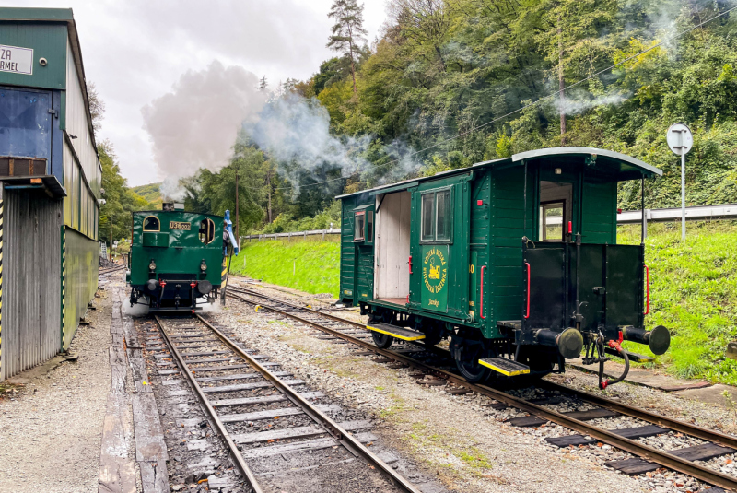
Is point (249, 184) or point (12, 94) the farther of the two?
point (249, 184)

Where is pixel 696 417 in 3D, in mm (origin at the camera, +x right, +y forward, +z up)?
(4056, 6191, -2116)

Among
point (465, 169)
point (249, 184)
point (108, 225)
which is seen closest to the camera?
point (465, 169)

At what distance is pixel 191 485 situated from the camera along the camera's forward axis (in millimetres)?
4520

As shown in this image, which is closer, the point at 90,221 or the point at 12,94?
the point at 12,94

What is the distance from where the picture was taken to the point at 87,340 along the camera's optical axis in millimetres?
10992

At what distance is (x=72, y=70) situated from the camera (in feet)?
33.9

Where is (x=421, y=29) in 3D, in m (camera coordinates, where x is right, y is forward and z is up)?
(4.24, 40.12, 17.33)

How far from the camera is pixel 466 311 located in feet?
23.3

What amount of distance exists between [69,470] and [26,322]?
14.0ft

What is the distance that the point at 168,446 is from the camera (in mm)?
5387

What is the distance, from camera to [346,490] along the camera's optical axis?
4414 millimetres

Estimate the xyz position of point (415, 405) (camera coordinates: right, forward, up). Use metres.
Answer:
(0.62, 6.73, -2.14)

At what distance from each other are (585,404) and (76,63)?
11.8m

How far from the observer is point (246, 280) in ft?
104

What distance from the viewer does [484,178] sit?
22.7ft

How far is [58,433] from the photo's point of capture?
18.0 ft

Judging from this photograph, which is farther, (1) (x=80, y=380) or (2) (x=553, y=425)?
(1) (x=80, y=380)

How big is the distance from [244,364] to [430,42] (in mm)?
35400

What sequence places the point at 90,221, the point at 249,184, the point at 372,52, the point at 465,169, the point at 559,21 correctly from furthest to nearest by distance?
the point at 372,52 → the point at 249,184 → the point at 559,21 → the point at 90,221 → the point at 465,169

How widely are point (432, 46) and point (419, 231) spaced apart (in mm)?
33424

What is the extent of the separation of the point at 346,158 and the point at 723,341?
3274 cm

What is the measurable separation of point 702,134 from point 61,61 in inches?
884
